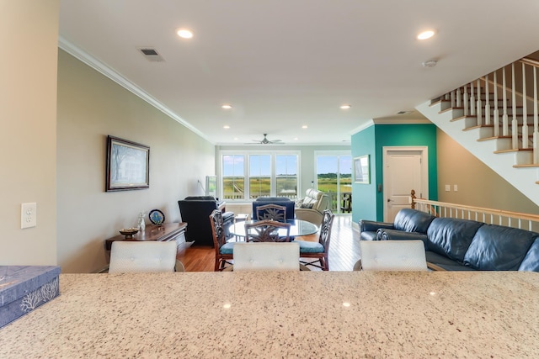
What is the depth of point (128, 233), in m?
3.037
